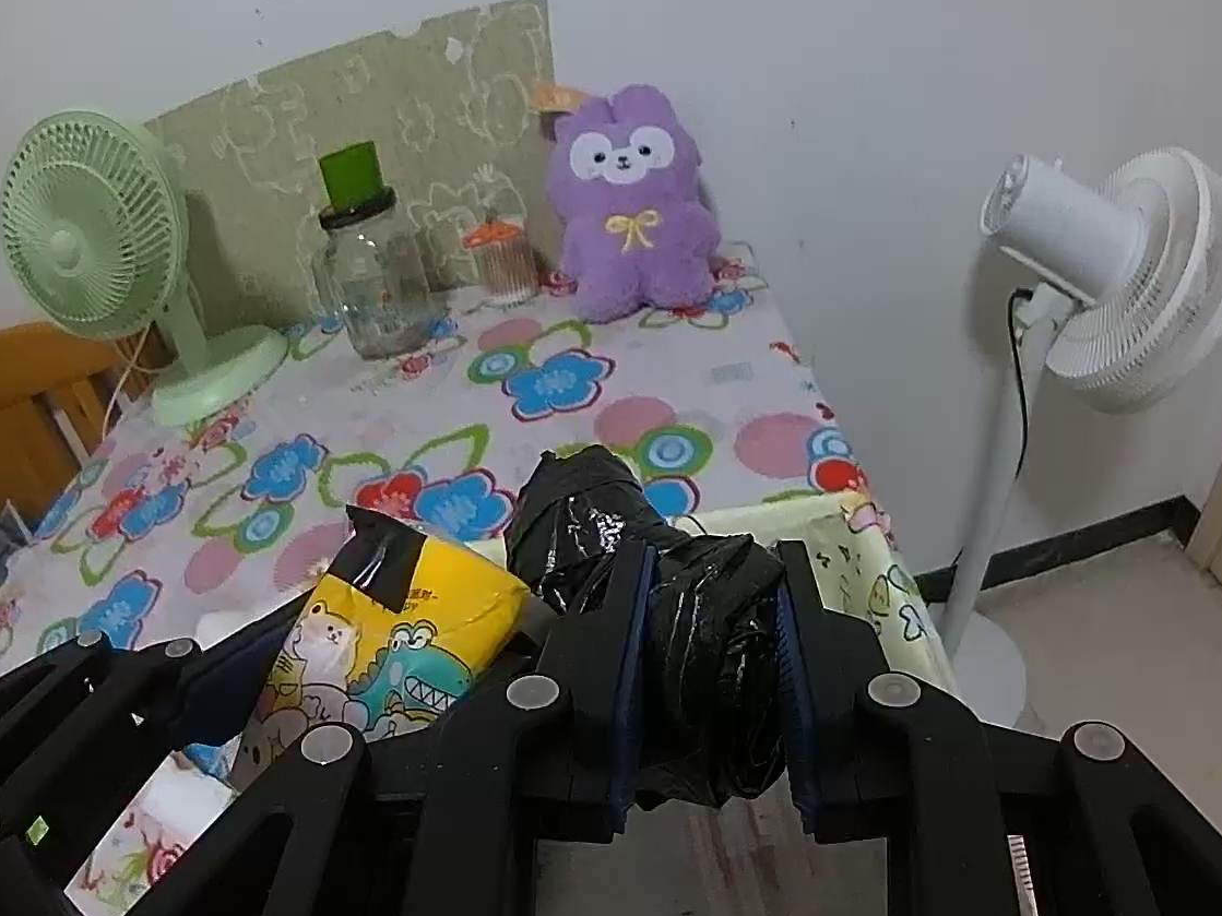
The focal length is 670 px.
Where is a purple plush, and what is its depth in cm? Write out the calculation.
Position in the image: (619, 179)
Opposite edges: (562, 217), (695, 189)
Size in the image = sqrt((695 - 562)**2 + (217 - 189)**2) = 136 px
Real size ~ 11.7 cm
Distance from the camera = focal length * real size / size in the image = 670 * 11.7 / 136 = 57.6 cm
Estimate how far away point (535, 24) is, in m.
0.553
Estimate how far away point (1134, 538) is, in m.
1.139
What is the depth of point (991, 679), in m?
0.930
